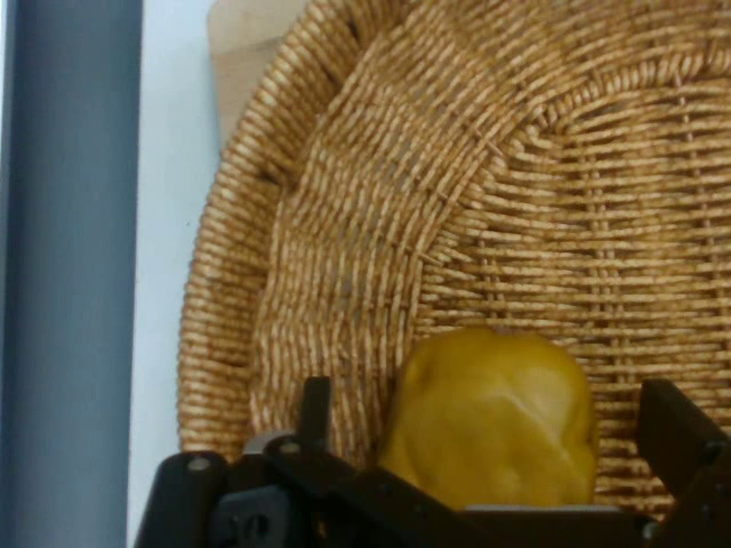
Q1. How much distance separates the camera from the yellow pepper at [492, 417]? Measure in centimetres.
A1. 15.9 cm

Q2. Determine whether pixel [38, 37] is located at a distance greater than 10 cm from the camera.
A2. Yes

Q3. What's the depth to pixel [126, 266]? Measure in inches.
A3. 10.3 in

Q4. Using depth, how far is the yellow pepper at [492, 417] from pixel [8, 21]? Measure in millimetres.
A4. 248 mm

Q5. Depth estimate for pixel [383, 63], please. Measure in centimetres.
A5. 17.8 cm

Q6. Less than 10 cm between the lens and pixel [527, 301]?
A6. No

